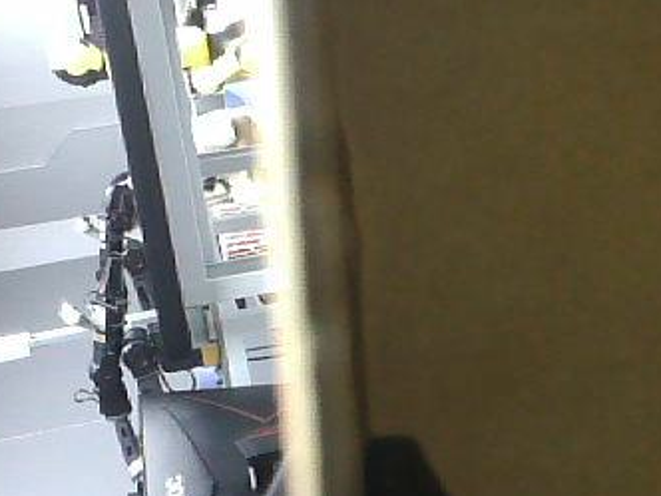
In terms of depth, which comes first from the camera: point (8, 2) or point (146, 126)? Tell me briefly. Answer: Looks like point (146, 126).
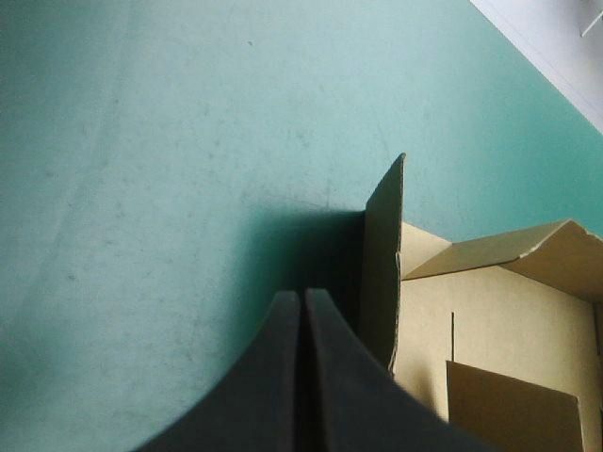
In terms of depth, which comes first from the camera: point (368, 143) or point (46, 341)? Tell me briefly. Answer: Looks like point (46, 341).
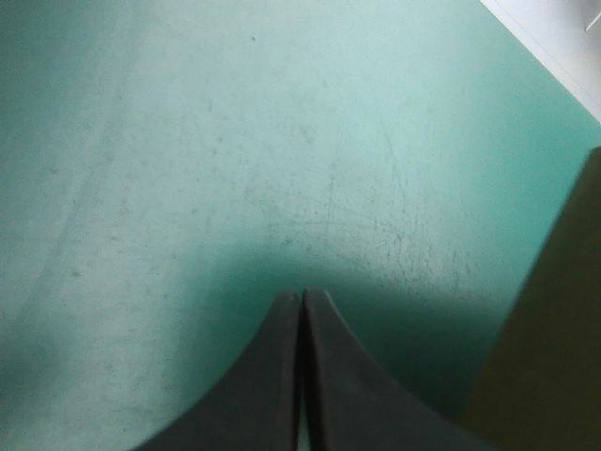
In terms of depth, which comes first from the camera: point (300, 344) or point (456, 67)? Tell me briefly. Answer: Looks like point (300, 344).
